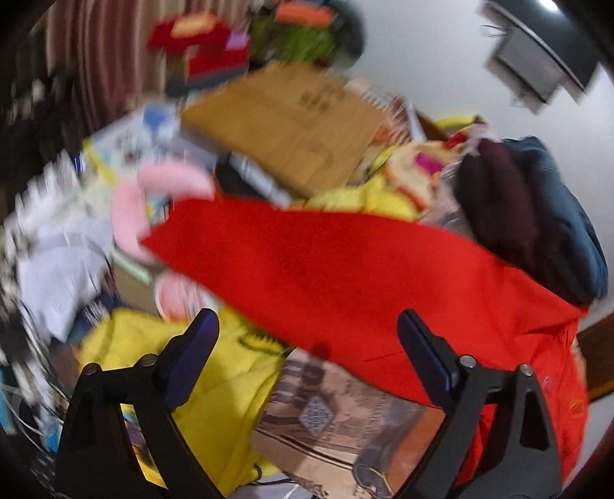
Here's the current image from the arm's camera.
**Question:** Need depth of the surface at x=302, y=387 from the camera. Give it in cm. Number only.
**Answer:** 14.6

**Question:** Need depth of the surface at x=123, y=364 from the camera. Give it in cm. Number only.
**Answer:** 16.5

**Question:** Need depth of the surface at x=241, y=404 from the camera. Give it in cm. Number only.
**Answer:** 14.0

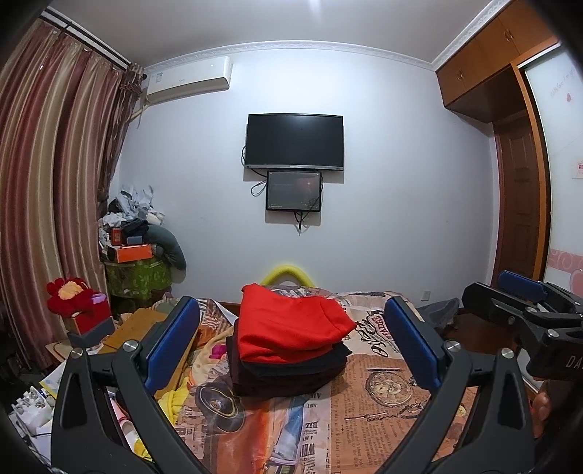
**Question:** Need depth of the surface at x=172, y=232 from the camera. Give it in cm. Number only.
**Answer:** 168.7

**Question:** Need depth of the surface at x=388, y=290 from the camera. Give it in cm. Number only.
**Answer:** 171.6

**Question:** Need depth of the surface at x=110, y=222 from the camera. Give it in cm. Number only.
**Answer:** 135.1

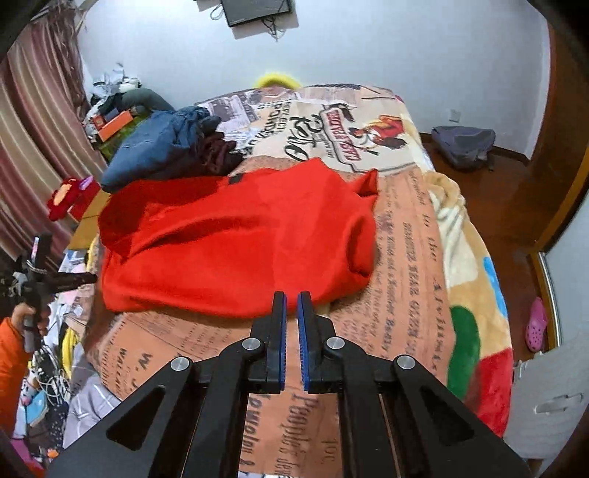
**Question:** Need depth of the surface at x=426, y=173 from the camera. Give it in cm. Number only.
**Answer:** 34.7

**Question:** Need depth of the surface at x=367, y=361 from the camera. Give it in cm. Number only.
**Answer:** 6.5

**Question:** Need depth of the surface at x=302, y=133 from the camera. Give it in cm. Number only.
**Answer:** 54.1

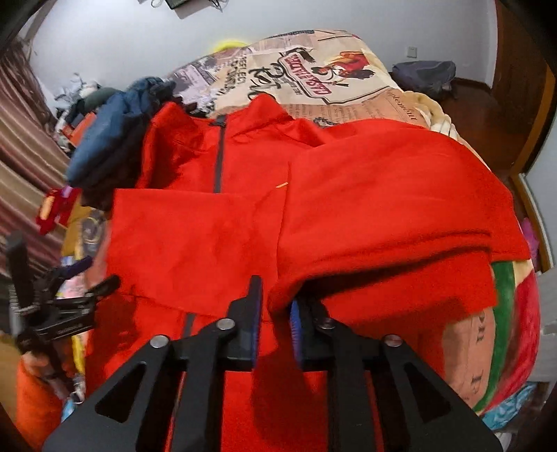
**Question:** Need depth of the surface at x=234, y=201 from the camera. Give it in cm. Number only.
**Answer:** 23.8

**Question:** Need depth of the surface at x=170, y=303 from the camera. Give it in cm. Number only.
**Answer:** 19.3

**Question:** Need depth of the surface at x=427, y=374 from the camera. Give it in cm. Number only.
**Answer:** 4.2

